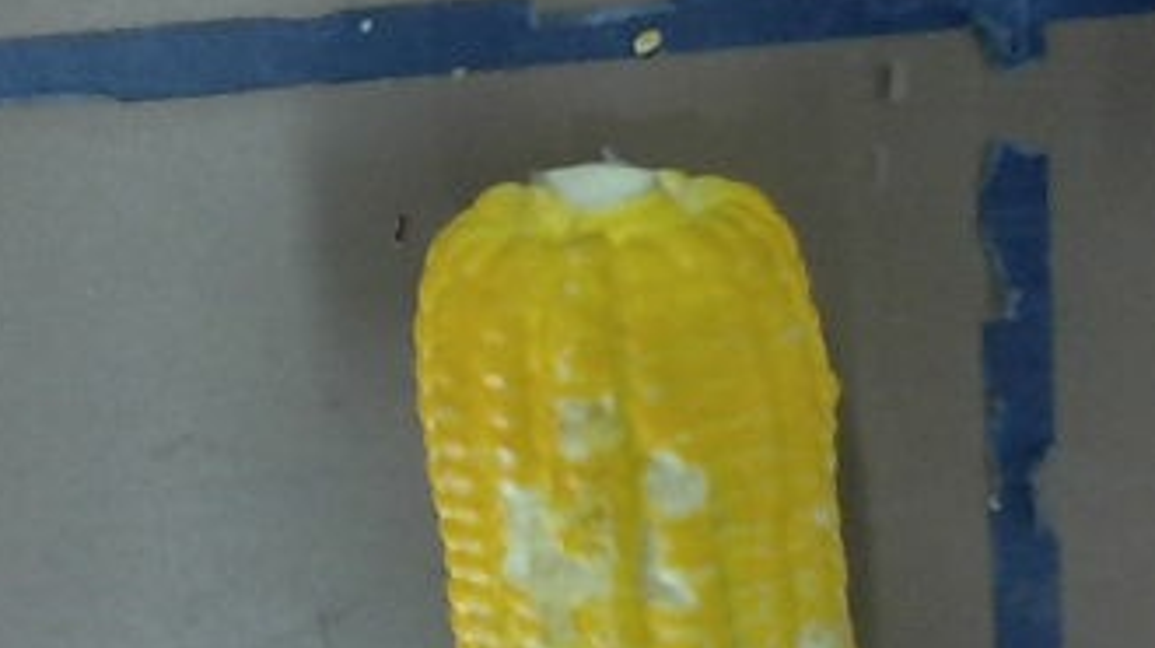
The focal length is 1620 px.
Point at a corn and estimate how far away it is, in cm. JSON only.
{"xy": [624, 373], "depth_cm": 17.0}
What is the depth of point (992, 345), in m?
0.217
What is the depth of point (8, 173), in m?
0.210
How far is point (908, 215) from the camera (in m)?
0.213
